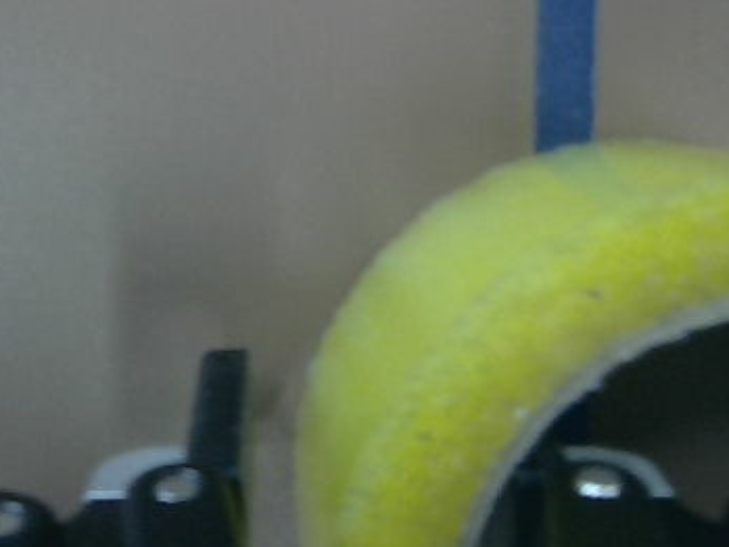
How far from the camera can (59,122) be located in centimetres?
15.2

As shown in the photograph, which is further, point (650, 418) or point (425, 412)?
point (650, 418)

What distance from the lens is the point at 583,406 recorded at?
0.174 m

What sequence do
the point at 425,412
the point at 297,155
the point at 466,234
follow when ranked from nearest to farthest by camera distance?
the point at 425,412
the point at 466,234
the point at 297,155

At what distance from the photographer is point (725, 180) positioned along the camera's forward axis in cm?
11.8

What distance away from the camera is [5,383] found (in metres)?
0.160

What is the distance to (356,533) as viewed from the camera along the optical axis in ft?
0.389

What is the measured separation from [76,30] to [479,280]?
7.7 centimetres

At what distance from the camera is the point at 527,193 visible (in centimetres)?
14.1

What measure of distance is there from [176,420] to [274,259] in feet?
0.105

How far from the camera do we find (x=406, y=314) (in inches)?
5.23

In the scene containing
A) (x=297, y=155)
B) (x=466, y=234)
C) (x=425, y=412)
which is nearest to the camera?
(x=425, y=412)

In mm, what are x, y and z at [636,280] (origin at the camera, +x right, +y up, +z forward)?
(31, -1, 116)

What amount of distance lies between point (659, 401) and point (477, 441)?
0.069m

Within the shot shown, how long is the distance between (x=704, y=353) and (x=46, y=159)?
0.116 metres

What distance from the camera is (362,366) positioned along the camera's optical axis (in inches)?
5.39

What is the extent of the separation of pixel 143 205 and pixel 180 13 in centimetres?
3.2

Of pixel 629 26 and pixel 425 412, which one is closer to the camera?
pixel 425 412

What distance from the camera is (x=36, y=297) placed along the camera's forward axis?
15.8 cm

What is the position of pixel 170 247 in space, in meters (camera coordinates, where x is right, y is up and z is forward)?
(-0.032, 0.004, 0.159)

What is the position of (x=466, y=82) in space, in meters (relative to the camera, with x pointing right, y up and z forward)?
(0.017, 0.031, 0.160)

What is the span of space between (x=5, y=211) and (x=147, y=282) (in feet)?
0.084

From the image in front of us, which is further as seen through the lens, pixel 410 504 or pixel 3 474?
pixel 3 474
